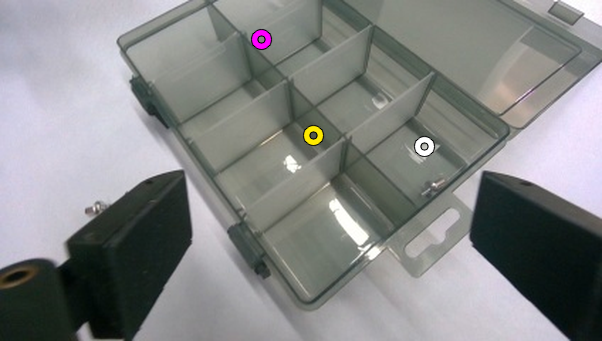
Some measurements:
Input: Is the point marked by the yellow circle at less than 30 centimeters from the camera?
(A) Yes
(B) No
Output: (A)
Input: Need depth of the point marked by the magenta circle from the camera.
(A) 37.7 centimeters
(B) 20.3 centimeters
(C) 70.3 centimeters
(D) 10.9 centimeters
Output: (B)
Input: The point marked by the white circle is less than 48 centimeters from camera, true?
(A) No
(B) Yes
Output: (B)
